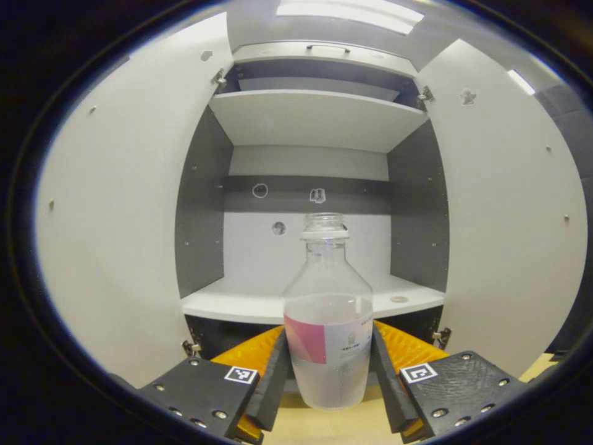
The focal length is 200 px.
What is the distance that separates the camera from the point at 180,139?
26.0cm

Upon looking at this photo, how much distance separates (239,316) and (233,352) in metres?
0.205

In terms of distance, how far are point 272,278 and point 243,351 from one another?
1.449 ft

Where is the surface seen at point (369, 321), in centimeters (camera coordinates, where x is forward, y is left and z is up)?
(9.9, -4.2, -6.8)

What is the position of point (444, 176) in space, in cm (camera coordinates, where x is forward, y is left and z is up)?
(30.6, -29.4, 10.9)

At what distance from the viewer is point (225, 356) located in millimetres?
86

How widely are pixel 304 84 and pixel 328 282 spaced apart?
60.2 centimetres

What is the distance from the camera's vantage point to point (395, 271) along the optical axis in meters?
0.516

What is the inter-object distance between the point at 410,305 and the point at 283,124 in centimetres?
54.1

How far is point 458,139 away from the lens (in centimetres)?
24.3

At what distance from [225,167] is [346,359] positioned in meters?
0.562

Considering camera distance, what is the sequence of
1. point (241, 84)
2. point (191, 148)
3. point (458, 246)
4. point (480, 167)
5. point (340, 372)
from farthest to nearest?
1. point (241, 84)
2. point (191, 148)
3. point (458, 246)
4. point (480, 167)
5. point (340, 372)

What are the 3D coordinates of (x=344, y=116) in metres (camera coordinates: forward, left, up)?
(0.403, -0.106, 0.292)

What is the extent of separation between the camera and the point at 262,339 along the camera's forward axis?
0.114 m

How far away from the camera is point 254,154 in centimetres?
56.4

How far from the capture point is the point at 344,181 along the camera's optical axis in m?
0.567

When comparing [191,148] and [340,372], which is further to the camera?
[191,148]

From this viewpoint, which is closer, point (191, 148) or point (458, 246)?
point (458, 246)

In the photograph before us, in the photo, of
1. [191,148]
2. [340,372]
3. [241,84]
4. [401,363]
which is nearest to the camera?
[401,363]

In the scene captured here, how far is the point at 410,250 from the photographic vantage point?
0.445 metres

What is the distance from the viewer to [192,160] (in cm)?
32.3

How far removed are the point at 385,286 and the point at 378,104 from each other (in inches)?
19.25

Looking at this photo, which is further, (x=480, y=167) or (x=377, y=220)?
(x=377, y=220)
